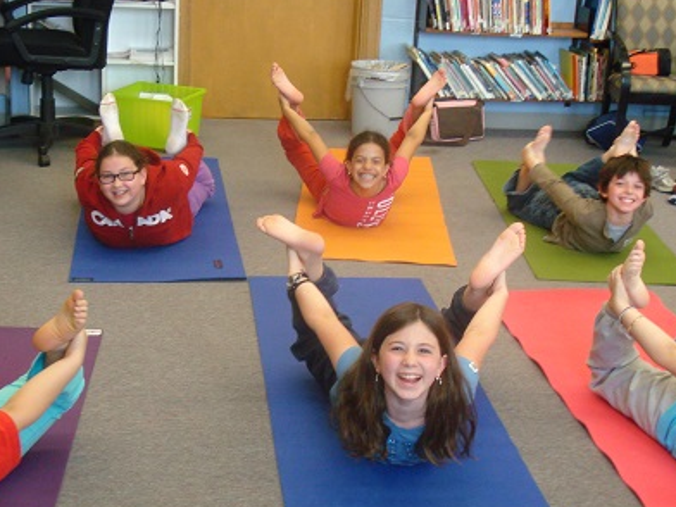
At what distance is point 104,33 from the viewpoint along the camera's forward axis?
554cm

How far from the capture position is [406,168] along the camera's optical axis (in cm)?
481

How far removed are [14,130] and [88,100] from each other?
662mm

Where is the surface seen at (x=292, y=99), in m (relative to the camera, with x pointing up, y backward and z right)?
(0.65, -5.00, -0.19)

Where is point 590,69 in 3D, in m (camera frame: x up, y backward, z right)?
(0.98, -6.47, 1.35)

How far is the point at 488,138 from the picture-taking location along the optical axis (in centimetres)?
656

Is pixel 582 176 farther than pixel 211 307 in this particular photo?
Yes

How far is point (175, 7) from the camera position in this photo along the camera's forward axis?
6252 mm

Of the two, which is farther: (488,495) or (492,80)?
(492,80)

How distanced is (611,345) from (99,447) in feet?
4.76

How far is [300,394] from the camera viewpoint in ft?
11.1

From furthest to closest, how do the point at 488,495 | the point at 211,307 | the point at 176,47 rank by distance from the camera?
the point at 176,47 > the point at 211,307 > the point at 488,495

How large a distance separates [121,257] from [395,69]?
7.86 ft

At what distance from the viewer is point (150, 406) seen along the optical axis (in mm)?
3285

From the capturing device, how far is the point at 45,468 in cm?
291

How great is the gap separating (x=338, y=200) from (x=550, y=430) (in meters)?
1.73

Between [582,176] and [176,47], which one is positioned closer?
[582,176]

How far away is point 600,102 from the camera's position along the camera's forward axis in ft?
21.7

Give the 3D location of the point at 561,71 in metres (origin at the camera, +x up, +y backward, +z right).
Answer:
(0.99, -6.60, 1.22)

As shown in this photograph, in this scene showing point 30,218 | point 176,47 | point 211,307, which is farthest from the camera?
point 176,47

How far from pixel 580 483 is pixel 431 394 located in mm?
497

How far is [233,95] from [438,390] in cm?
405

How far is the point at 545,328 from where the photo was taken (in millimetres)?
3969
